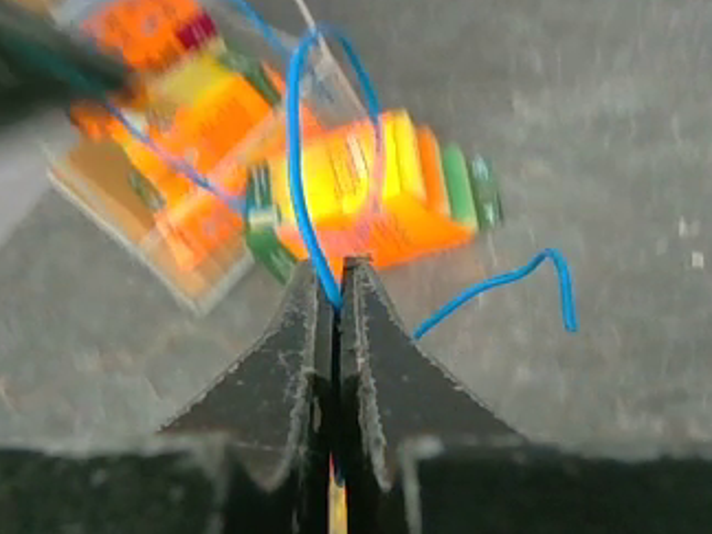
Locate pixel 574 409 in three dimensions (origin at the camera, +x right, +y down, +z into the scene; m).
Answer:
(0.120, 0.078, 0.484)

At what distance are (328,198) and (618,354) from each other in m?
0.202

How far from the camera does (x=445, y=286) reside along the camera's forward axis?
566mm

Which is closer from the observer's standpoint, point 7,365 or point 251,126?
point 251,126

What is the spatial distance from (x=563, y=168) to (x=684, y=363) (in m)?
0.165

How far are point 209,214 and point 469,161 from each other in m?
0.193

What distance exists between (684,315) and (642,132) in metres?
0.142

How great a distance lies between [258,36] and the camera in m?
0.711

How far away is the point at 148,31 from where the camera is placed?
681mm

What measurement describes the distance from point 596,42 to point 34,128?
0.480 meters

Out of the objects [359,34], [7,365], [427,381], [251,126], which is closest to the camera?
[427,381]

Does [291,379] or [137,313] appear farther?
[137,313]

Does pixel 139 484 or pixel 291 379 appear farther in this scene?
pixel 291 379

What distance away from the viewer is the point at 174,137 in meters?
0.618

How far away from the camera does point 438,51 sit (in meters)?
0.700

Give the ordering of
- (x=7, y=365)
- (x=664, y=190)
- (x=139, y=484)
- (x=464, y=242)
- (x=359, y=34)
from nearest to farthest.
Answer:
(x=139, y=484), (x=664, y=190), (x=464, y=242), (x=7, y=365), (x=359, y=34)

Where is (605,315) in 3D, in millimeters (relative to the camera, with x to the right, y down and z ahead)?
(145, 27, 507)

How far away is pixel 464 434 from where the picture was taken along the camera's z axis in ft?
0.268

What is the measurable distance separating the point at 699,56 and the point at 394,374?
0.561 metres

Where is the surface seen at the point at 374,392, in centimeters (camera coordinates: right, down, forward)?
(0.2, 1.3, 9.3)

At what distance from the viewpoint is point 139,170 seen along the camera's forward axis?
2.068 ft

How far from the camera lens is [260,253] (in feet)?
1.898

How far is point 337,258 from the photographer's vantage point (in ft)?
1.914
